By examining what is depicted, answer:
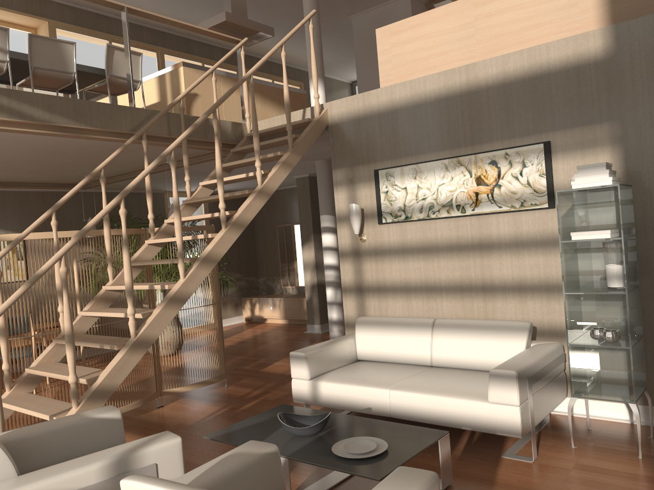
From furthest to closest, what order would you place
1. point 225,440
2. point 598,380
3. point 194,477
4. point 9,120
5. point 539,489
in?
1. point 9,120
2. point 598,380
3. point 225,440
4. point 539,489
5. point 194,477

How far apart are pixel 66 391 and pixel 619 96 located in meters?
5.88

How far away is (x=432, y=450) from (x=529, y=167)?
2140mm

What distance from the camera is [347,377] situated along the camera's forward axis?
163 inches

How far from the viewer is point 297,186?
865 cm

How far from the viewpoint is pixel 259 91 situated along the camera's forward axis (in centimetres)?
763

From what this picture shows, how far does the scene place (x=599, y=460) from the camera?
10.8ft

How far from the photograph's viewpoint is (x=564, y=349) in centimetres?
413

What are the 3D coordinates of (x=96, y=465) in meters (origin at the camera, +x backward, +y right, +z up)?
(-2.32, -0.94, -0.90)

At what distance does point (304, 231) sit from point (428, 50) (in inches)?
165

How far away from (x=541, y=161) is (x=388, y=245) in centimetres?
148

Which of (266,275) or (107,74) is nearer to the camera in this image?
(107,74)

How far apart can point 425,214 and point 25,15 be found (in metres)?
6.36

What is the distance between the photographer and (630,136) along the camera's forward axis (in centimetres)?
379

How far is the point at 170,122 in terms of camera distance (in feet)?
17.2

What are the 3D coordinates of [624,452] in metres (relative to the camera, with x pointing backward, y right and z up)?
(-3.38, 1.78, -1.24)

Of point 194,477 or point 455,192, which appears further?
point 455,192

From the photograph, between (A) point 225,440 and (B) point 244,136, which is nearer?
(A) point 225,440

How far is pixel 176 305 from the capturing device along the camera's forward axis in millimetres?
3909

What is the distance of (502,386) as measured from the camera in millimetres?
3279

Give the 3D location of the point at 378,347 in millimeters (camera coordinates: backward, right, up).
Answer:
(-4553, 413, -824)

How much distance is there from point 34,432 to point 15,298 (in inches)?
29.2

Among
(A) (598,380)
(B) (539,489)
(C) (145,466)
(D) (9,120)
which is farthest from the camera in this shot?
(D) (9,120)
